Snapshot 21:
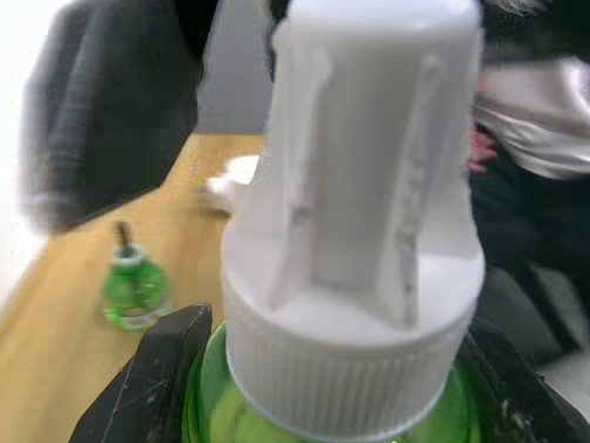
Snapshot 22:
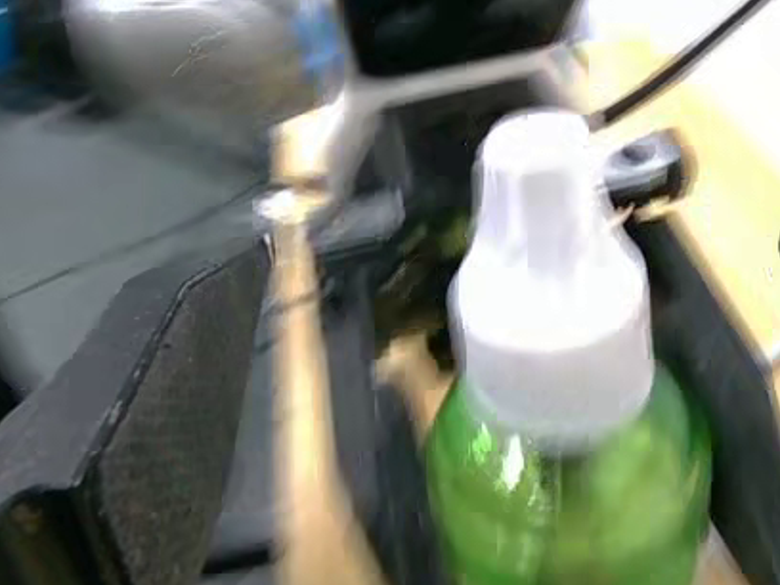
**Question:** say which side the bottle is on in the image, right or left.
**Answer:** right

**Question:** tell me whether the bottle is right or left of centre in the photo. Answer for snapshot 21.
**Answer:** left

